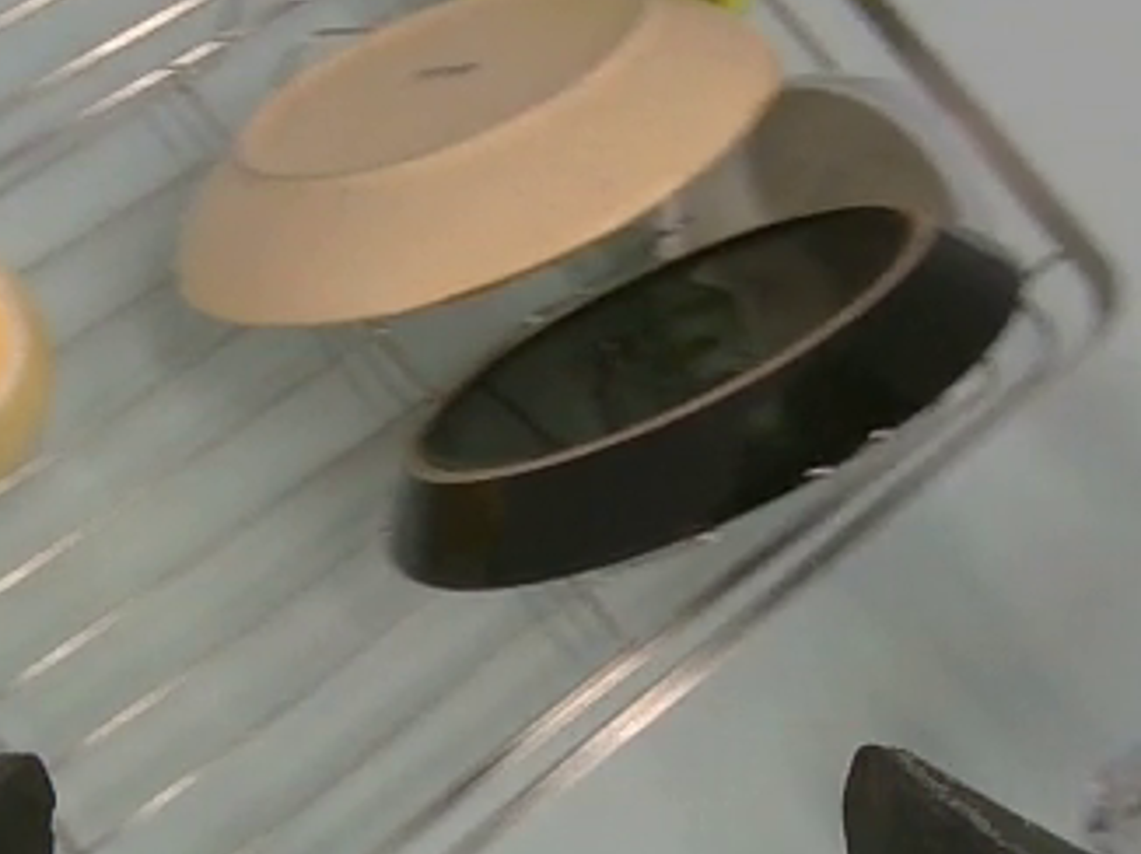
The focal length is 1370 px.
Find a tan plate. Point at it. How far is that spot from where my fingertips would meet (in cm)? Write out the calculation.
Where the fingertips would meet: at (443, 782), depth ≈ 14.9 cm
Tan plate: at (470, 138), depth ≈ 37.2 cm
Ahead = object depth - fingertip depth = 37.2 - 14.9 = 22.3 cm
Right of the fingertips ≈ 0.5 cm
Down from the fingertips ≈ -14.9 cm
Distance = √(ahead² + right² + down²) = √(22.3² + 0.5² + (-14.9)²) = 26.8 cm
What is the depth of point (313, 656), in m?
0.490
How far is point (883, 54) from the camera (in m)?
0.587
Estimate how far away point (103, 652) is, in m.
0.478
